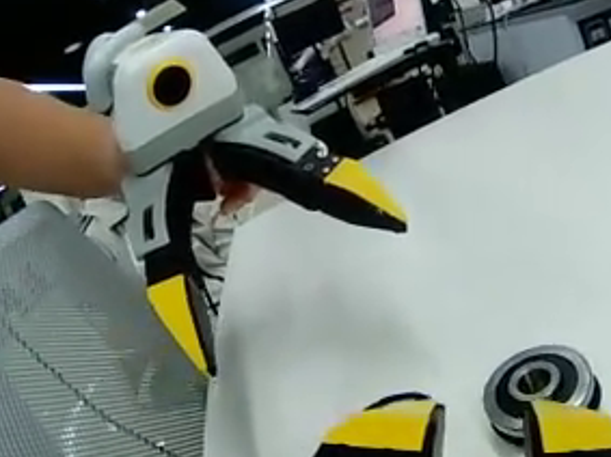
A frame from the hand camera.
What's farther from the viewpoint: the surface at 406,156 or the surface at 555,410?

Looks like the surface at 406,156.

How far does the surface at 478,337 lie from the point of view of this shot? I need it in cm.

It's about 21.1 cm away.

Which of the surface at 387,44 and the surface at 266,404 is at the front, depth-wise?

The surface at 266,404, it seems.

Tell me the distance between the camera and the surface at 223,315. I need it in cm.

Maybe 41.0 cm.

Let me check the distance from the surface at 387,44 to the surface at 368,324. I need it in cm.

68.2 cm or so.

